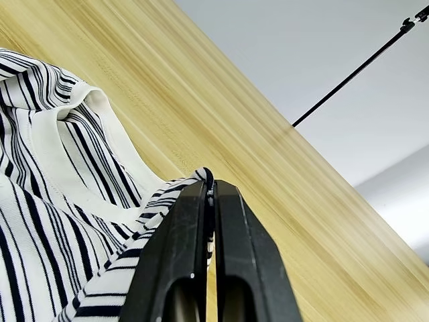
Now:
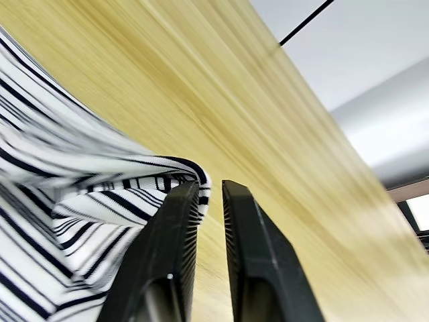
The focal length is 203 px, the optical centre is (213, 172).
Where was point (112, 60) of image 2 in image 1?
[170, 118]
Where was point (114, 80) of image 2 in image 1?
[171, 128]
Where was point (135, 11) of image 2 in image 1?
[186, 95]
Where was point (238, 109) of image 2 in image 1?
[257, 161]
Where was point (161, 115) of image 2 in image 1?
[199, 152]
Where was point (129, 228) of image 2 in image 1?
hidden
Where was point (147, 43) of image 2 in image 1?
[192, 112]
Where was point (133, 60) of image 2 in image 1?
[183, 120]
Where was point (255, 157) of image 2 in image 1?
[273, 198]
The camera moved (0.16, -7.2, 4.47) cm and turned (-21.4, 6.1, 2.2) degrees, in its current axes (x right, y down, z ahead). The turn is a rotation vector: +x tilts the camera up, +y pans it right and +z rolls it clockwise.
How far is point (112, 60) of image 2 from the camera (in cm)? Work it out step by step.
Same point in image 1: (170, 118)
Lens distortion: small
Without the rotation = (170, 118) rotated by (21.4, -6.1, -2.2) degrees = (131, 22)
Disparity in y = 22 - 60 = -38 px
Pixels from centre = 22 - 172 = -150 px
Depth = (focal length * move down - pixels from centre * move ahead) / disparity = (203 * (-7.2) - (-150) * 4.47) / (-38) = (-1461.6 - (-670.5)) / (-38) = -791.1 / (-38) = 20.8 cm
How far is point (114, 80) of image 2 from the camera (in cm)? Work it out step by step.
Same point in image 1: (171, 128)
Lens distortion: small
Without the rotation = (171, 128) rotated by (21.4, -6.1, -2.2) degrees = (134, 36)
Disparity in y = 36 - 80 = -44 px
Pixels from centre = 36 - 172 = -136 px
Depth = (focal length * move down - pixels from centre * move ahead) / disparity = (203 * (-7.2) - (-136) * 4.47) / (-44) = (-1461.6 - (-607.92)) / (-44) = -853.68 / (-44) = 19.4 cm
